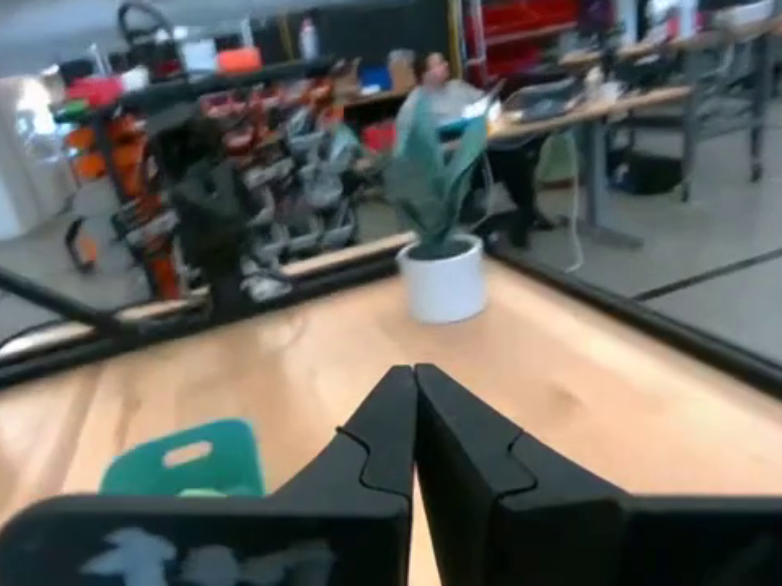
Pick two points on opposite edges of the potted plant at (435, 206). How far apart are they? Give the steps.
Physical size ≈ 21.8 cm
Endpoints: (434, 323), (436, 121)
Size in the image = √((436 - 434)² + (323 - 121)²) = 202 px
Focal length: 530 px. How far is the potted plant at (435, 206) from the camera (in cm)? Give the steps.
Depth = focal length × physical size / size in the image = 530 × 21.8 / 202 = 57.2 cm
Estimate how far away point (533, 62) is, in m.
3.967
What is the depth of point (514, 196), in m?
2.988
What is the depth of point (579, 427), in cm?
39.7
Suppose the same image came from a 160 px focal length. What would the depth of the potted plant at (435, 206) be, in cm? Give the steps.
Depth = focal length × physical size / size in the image = 160 × 21.8 / 202 = 17.3 cm
